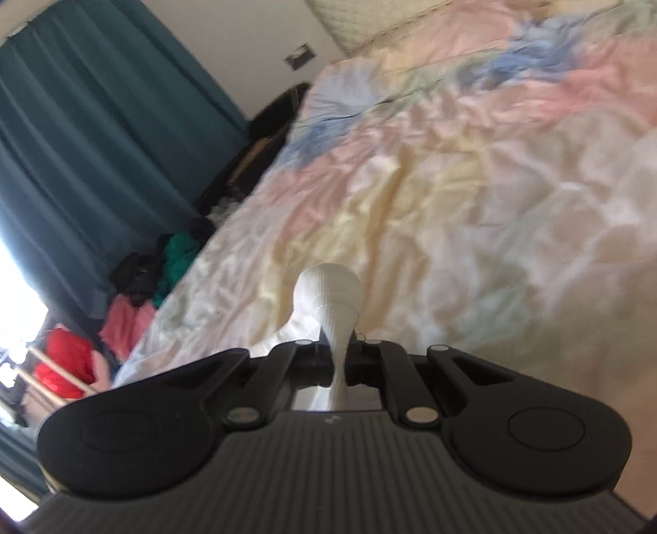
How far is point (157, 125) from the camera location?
135.4 centimetres

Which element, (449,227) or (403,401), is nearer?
(403,401)

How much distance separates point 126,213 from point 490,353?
1.61m

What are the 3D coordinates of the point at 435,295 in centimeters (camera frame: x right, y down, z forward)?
(8.3, 3.2, 23.9)

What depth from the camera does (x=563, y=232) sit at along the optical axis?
17.8cm

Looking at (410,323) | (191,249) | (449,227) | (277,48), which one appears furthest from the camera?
(277,48)

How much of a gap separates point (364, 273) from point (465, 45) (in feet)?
1.84

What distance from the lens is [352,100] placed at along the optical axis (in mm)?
702

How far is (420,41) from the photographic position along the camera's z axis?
559 mm

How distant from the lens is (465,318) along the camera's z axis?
0.20 meters

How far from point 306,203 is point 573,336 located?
1.362 ft

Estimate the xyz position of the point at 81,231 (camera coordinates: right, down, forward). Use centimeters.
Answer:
(-123.7, -11.5, 111.6)

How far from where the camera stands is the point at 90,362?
90.7cm

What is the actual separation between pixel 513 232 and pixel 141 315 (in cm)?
128.1

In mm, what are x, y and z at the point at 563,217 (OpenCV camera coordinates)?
(175, -29, 185)

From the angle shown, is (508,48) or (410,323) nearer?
(410,323)

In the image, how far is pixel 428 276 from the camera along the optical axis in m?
0.26

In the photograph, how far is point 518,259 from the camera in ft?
0.65

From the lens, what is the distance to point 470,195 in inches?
10.86

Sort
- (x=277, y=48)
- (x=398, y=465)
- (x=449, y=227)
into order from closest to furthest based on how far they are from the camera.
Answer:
1. (x=398, y=465)
2. (x=449, y=227)
3. (x=277, y=48)

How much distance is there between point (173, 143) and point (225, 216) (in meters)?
0.60

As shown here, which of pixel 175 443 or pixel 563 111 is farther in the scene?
pixel 563 111

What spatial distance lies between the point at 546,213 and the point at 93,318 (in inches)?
63.92
